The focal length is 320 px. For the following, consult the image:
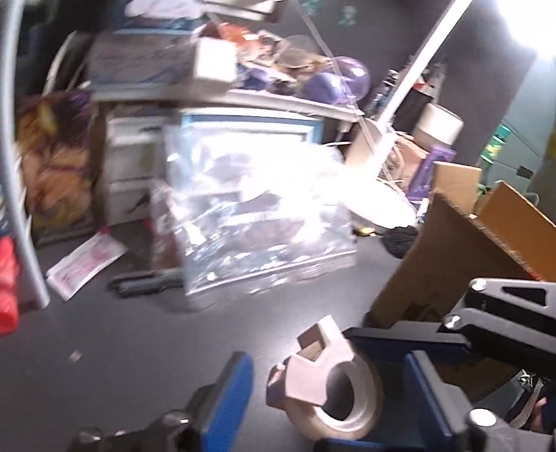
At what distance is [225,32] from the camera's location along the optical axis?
1.042ft

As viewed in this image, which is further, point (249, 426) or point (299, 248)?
point (299, 248)

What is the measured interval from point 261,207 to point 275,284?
0.081 meters

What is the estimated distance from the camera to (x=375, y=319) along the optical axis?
0.321m

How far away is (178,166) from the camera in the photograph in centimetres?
27.6

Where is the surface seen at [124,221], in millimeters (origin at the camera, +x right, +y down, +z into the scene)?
(-181, -10, 338)

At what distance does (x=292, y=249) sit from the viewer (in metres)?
0.344

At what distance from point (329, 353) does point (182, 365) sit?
16.8cm

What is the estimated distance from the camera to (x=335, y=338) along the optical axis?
0.367 ft

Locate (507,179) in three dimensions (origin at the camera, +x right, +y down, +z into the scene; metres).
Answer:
(1.029, -0.258, 1.154)

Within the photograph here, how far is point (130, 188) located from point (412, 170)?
20.62 inches

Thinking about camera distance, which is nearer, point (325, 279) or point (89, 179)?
point (89, 179)

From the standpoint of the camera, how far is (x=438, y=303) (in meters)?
0.253

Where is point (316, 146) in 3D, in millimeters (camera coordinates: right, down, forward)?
(45, -100, 384)

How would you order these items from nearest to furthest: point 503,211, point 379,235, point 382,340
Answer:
point 382,340
point 503,211
point 379,235

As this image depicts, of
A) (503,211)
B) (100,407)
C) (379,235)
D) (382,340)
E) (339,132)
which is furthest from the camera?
(379,235)

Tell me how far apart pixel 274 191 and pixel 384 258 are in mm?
196

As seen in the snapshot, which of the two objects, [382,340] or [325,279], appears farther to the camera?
[325,279]

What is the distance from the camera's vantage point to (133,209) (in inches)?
13.29

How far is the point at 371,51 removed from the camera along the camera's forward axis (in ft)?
1.805

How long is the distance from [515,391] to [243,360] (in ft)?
1.272

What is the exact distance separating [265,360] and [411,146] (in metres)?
0.531

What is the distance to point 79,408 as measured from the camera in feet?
0.558
